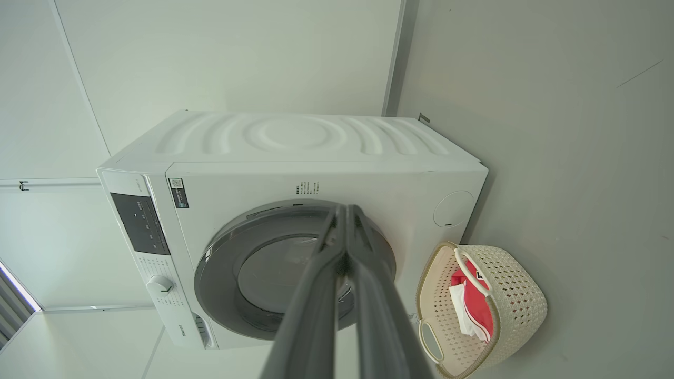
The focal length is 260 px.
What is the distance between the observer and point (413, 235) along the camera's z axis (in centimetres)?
63.2

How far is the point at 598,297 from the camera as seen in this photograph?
1.270 feet

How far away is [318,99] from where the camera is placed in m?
1.047

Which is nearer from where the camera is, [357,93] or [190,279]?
[190,279]

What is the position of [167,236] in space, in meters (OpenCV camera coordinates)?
(-0.383, 0.059, 0.579)

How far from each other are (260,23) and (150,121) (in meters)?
0.580

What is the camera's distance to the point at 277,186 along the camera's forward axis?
53.4 cm

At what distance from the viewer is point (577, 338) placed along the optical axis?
0.412m

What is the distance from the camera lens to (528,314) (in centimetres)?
45.0

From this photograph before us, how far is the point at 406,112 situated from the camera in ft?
3.507

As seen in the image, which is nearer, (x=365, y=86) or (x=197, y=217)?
(x=197, y=217)

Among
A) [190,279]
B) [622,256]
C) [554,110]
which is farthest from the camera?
[190,279]

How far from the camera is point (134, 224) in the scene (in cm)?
58.4

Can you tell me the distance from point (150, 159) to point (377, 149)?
1.709ft

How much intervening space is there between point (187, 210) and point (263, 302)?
1.076 ft

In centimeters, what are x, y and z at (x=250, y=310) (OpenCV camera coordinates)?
(-23.7, 27.9, 71.4)

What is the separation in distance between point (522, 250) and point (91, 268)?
1.873m

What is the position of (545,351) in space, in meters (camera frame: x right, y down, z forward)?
(0.400, 0.269, 0.467)

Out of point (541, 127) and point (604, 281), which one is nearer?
point (604, 281)

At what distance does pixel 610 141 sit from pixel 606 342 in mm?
312

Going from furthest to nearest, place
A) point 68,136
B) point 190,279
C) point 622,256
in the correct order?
point 68,136
point 190,279
point 622,256

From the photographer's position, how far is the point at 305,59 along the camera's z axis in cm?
96.1

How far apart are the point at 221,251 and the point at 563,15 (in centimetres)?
77.8
